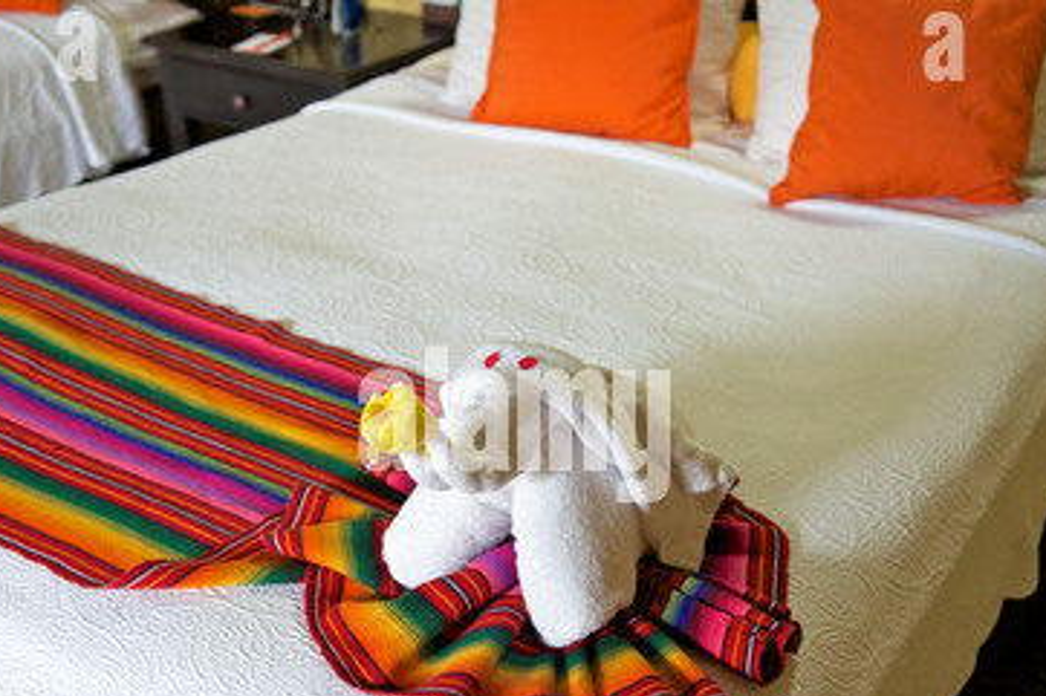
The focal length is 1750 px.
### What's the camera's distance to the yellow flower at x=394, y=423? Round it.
72 in

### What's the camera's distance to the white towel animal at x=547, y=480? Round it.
75 in

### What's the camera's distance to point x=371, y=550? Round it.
80 in

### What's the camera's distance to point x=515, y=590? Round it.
78 in

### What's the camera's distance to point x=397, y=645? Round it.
76 in

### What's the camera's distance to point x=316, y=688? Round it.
75 in

